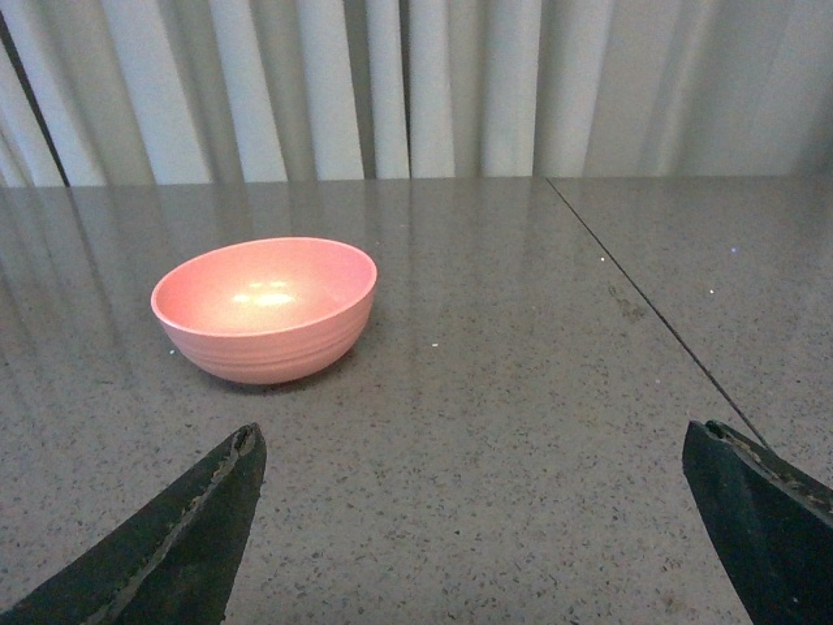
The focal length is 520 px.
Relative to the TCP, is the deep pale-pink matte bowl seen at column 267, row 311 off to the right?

No

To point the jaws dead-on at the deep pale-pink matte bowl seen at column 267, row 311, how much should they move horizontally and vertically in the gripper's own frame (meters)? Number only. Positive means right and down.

-0.123, 0.123

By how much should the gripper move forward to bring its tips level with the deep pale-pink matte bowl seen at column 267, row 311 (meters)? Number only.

0.268

